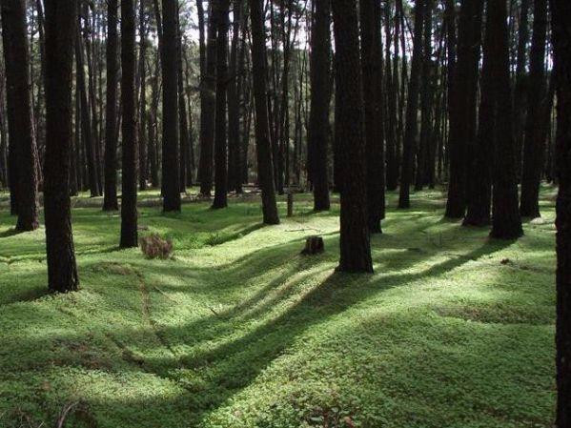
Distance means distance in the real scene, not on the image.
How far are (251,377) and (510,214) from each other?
7.36 m

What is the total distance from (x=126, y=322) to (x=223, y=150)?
12184 millimetres

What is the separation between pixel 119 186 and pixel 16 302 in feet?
127

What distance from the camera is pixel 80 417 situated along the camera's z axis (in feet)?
13.3

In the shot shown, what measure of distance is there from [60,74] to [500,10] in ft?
26.1

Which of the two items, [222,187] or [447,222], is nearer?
[447,222]

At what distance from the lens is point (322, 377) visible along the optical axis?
4.57 meters

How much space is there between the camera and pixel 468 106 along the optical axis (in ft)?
43.3

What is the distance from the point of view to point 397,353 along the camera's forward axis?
4.89 m

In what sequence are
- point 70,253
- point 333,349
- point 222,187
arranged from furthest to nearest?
point 222,187
point 70,253
point 333,349

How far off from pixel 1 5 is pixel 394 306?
11.0 meters

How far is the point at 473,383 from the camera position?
4378mm

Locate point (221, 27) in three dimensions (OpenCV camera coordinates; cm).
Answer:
(-204, -597, 1725)

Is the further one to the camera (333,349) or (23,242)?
(23,242)

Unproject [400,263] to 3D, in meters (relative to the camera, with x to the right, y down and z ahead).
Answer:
(1.82, 0.78, 8.53)

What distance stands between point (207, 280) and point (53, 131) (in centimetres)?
325

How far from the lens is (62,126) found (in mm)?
6393

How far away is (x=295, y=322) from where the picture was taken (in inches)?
241

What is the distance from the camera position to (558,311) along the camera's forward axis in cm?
269

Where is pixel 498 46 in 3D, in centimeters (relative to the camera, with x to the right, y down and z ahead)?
(404, -319, 1025)

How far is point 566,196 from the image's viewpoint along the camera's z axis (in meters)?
2.57

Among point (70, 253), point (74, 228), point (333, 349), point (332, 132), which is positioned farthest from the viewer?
point (332, 132)

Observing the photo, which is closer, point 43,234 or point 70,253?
point 70,253
